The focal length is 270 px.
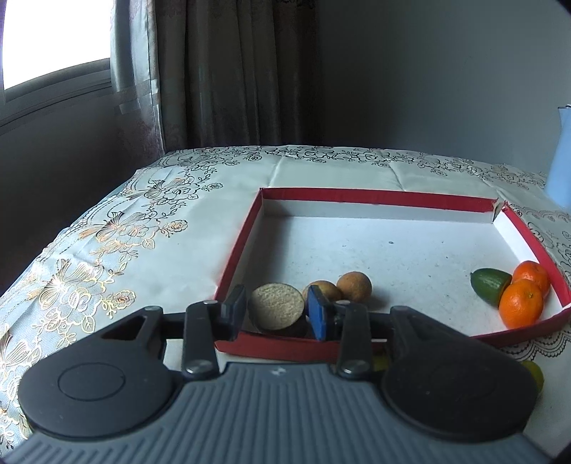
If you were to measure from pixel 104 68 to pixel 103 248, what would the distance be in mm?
599

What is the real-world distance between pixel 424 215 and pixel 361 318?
245 millimetres

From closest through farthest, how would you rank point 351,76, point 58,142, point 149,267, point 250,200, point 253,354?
point 253,354
point 149,267
point 250,200
point 58,142
point 351,76

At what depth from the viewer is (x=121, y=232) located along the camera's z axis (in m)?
0.292

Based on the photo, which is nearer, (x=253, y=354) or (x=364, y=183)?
(x=253, y=354)

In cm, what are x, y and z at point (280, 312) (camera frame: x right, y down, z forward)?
(0.1, 5.0, 15.1)

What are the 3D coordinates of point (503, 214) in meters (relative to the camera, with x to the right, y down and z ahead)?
(0.292, -0.016, 0.253)

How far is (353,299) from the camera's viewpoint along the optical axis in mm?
178

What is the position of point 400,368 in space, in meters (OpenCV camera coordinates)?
(0.031, 0.036, 0.055)

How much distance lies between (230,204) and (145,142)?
1.385 ft

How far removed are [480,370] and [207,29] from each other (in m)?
0.743

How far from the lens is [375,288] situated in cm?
20.4

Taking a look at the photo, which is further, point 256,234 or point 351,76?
point 351,76

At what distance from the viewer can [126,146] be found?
613 mm

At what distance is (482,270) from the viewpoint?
0.181 metres

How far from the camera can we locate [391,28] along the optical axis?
815 mm

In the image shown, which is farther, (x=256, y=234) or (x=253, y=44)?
(x=253, y=44)

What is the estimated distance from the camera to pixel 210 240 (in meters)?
0.275

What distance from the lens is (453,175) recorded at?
0.420 metres

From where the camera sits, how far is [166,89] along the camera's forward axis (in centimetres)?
54.3

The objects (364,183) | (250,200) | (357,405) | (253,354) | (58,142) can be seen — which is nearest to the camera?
(357,405)

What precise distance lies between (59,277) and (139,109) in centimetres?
50.6

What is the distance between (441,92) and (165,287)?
3.807 ft
